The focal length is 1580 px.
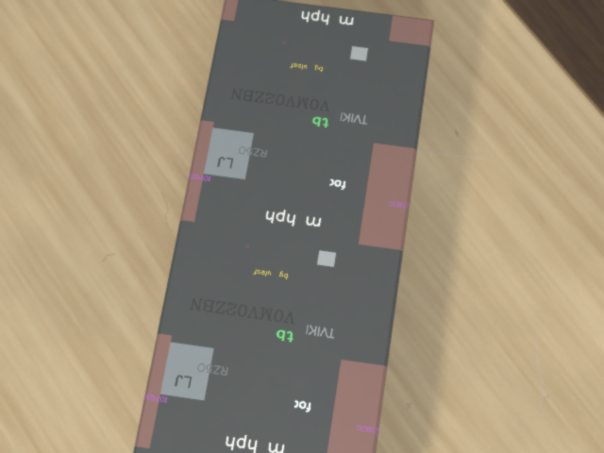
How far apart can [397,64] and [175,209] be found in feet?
0.391

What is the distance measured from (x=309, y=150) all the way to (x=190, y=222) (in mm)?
40

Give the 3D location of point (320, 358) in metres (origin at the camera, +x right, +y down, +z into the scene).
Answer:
(0.005, 0.035, 0.421)

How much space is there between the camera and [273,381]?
1.371 feet

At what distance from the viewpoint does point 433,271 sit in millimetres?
533

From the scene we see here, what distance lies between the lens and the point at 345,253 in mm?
433

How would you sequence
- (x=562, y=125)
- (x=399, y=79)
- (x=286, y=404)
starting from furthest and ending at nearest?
(x=562, y=125) > (x=399, y=79) > (x=286, y=404)

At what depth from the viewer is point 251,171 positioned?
44.3 centimetres

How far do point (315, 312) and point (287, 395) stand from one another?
2.5cm

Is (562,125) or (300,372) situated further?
(562,125)

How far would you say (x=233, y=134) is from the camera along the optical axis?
0.448 meters

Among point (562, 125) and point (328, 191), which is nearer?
point (328, 191)

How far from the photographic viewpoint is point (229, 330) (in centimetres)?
42.4

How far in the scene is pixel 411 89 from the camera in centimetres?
45.4

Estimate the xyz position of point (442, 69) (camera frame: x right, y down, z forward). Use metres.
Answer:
(0.050, -0.056, 0.565)

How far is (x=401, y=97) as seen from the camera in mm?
453

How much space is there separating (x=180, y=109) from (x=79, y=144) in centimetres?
3.8

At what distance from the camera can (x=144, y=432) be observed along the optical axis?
412mm

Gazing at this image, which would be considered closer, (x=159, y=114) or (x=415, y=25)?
(x=415, y=25)

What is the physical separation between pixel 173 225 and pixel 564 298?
0.135m

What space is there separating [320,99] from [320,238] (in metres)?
0.043

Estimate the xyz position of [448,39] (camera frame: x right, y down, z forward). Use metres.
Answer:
(0.053, -0.068, 0.570)

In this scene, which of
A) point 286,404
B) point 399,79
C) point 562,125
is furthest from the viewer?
point 562,125
